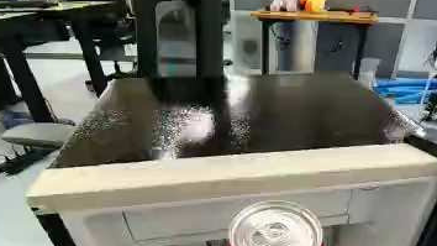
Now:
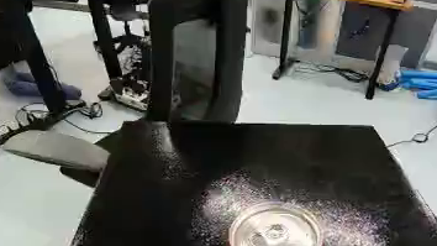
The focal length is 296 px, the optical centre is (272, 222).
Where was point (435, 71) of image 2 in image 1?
[408, 78]
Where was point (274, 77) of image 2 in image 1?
hidden
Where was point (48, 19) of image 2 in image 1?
[44, 68]
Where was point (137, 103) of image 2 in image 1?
hidden
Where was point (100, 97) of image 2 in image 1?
hidden
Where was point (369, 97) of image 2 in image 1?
hidden
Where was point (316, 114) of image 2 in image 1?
hidden
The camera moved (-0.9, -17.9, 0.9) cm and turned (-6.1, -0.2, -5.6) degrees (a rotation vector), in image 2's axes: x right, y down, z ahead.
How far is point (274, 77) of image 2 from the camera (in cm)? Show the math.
Same point in image 1: hidden, so can't triangulate
Estimated depth ≈ 279.2 cm
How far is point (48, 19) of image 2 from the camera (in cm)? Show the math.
Same point in image 1: (44, 68)
Lens distortion: too large to triangulate
Estimated depth ≈ 335.2 cm
